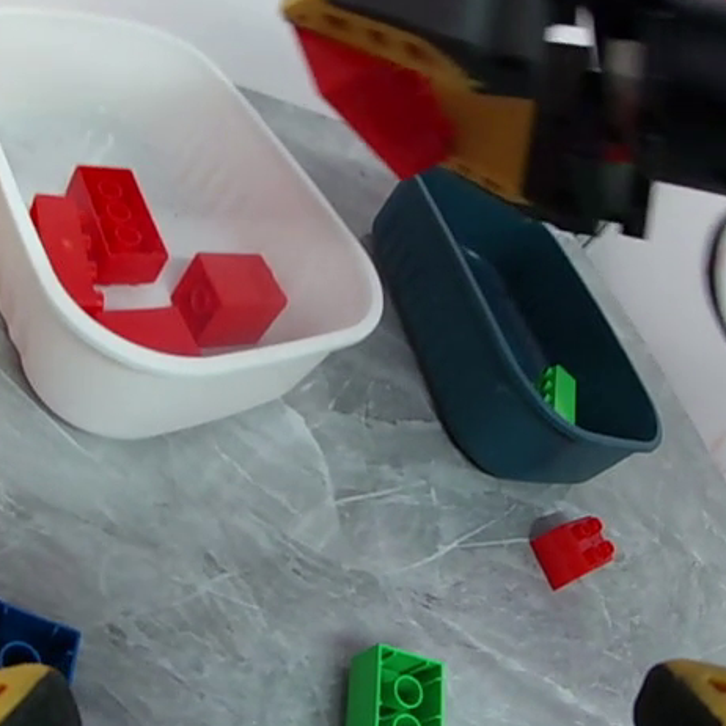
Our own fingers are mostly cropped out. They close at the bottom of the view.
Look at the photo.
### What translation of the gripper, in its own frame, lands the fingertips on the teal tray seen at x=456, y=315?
2.1 inches to the right / 2.0 inches down / 11.2 inches forward

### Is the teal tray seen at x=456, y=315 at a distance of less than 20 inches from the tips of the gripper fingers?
yes

